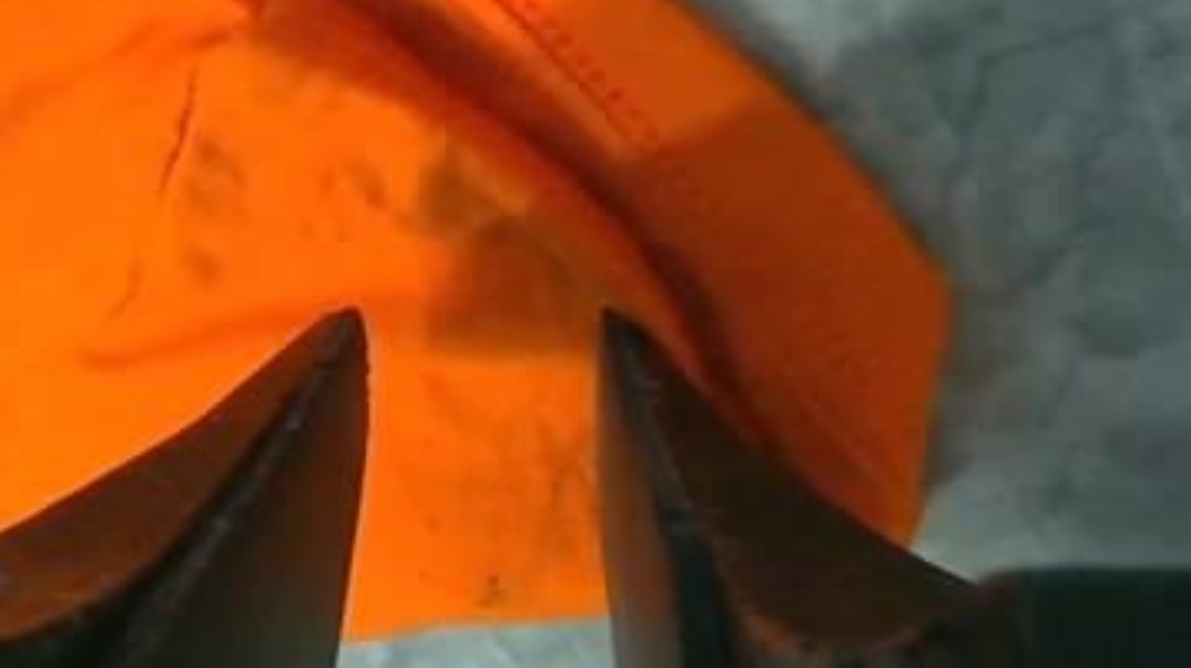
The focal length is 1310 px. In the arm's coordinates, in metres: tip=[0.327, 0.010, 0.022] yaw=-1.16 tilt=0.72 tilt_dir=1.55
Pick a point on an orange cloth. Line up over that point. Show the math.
Orange cloth: at (104, 24)
Going straight down, the gripper lands at: (496, 331)
Offset right in the image ≈ -0.052 m
Offset up in the image ≈ 0.027 m
Image right, in the arm's axes = (cos(yaw), sin(yaw)) = (cos(-1.16), sin(-1.16)) = (0.399, -0.917)
Image up, in the arm's axes = (-sin(yaw), cos(yaw)) = (0.917, 0.399)
Move = offset right * image right + offset up * image up = -0.052 * (0.399, -0.917) + 0.027 * (0.917, 0.399) = (0.004, 0.058) m
New position = tip + move = (0.327, 0.010) + (0.004, 0.058) = (0.331, 0.068) m
Distance to move = sqrt(0.004^2 + 0.058^2) = 0.058 m
Lined up before the move (within 0.02 m)? 0.058 >= 0.02, so no
